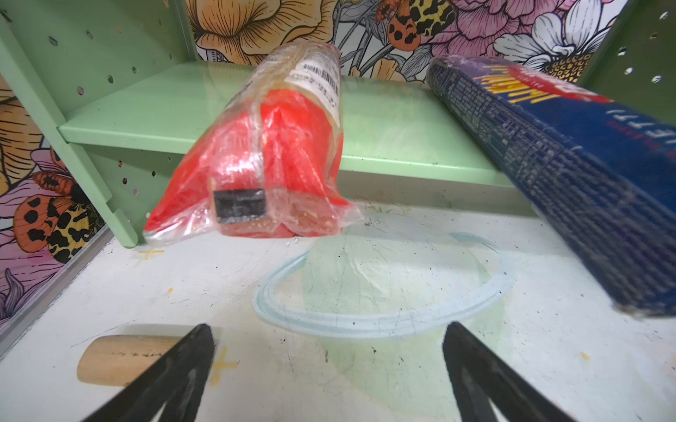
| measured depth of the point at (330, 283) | 9.1 inches |
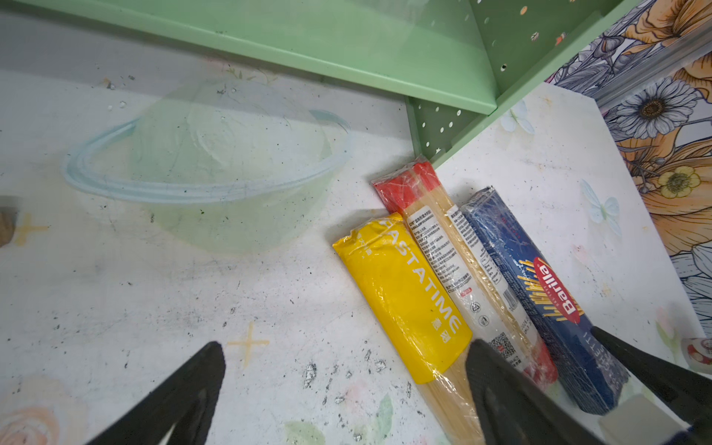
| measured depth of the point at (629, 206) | 20.2 inches |
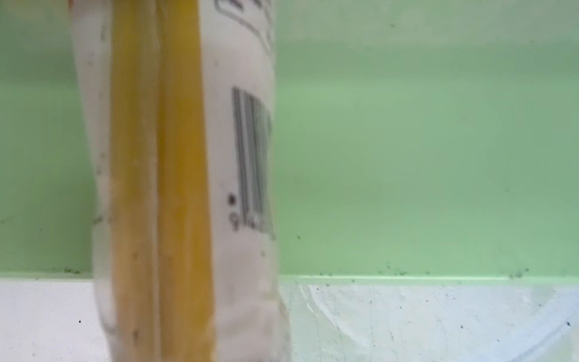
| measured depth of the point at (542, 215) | 5.9 inches |
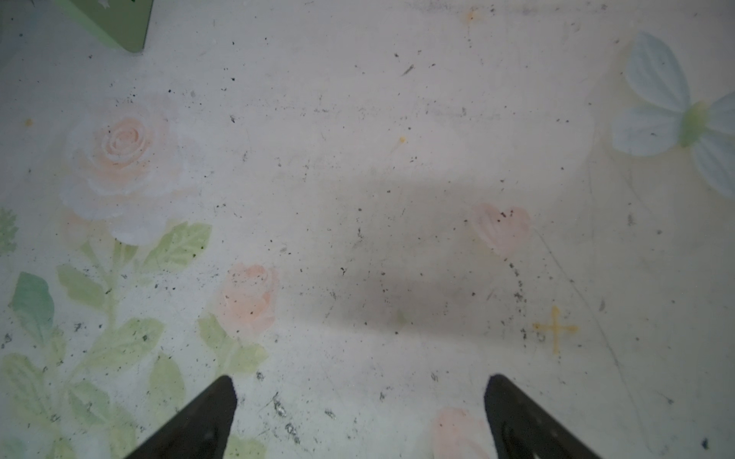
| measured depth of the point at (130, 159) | 7.7 inches |
